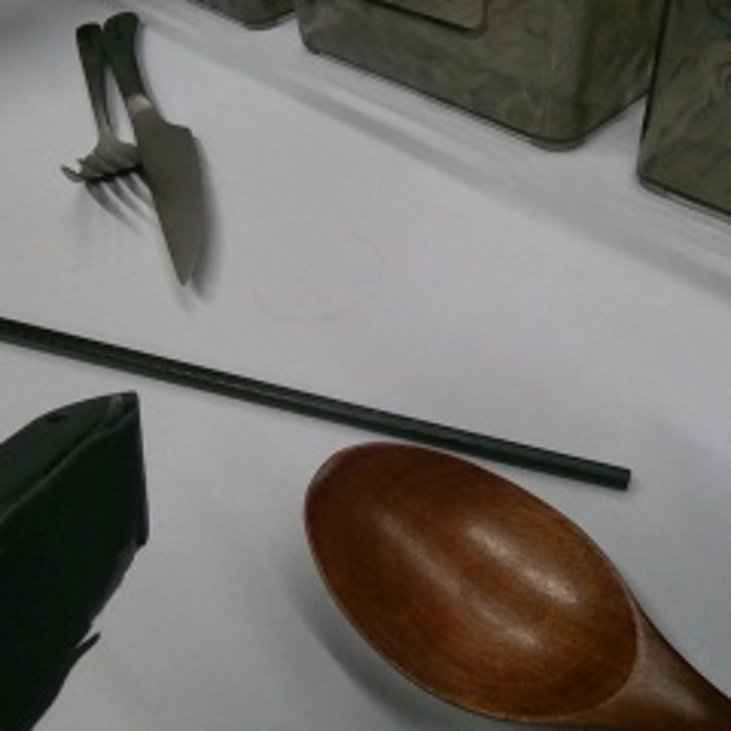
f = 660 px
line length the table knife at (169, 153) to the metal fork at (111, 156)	2.6 cm
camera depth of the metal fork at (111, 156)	24.9 cm
